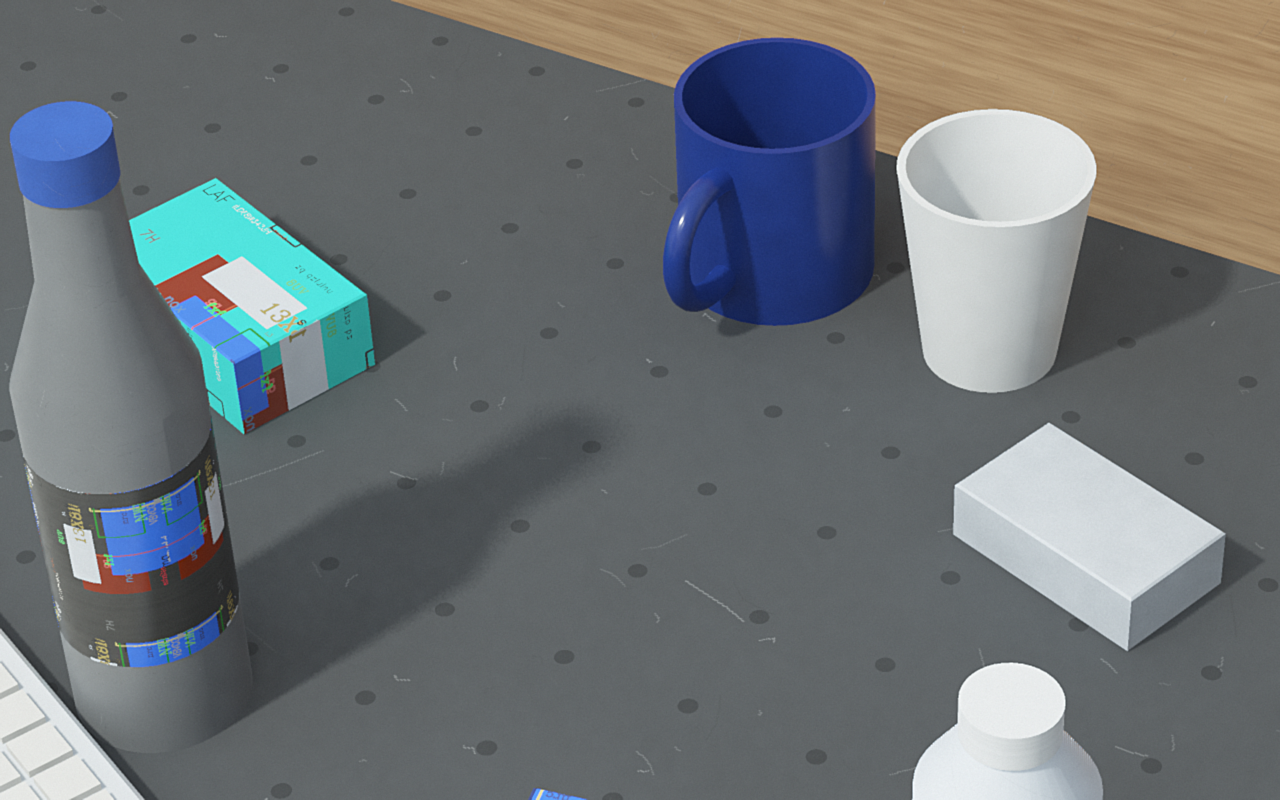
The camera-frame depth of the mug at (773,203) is 48.3 in.
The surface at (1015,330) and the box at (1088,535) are 4.1 in apart.
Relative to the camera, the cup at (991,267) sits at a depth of 46.6 in.
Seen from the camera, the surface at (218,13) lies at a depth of 56.9 in.
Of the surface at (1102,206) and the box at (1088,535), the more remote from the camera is the surface at (1102,206).
